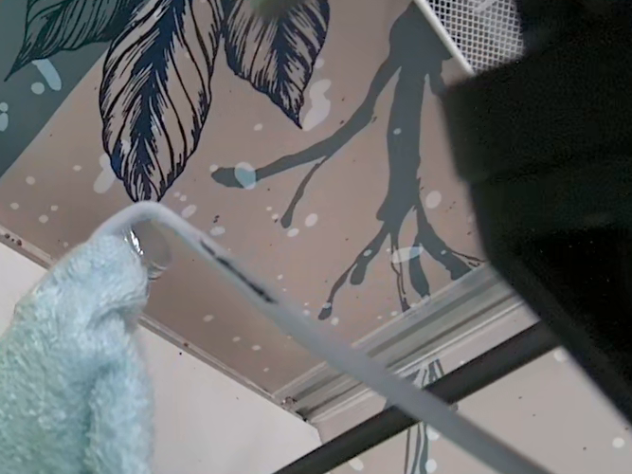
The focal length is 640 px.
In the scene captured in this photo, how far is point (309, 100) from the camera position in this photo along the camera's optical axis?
0.56 m

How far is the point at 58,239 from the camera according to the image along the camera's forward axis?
0.56 meters

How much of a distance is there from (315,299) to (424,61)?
0.26 m

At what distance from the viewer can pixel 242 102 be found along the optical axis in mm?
534

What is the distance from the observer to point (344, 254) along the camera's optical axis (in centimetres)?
68.5

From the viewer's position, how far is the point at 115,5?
0.45 meters

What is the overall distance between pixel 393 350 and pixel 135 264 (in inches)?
25.97

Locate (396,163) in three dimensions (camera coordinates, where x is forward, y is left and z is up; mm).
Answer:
(624, -63, 60)

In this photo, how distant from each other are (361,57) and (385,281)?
25.7 centimetres

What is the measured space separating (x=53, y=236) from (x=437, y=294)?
418 mm

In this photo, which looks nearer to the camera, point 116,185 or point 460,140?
point 460,140

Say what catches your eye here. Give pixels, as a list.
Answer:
- light blue towel (65, 422)

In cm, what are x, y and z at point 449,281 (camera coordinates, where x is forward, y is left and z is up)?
(75.3, -13.0, -4.6)

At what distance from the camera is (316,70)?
1.762ft

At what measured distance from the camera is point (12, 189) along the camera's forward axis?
0.51 meters

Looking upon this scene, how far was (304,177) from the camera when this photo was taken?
23.80 inches
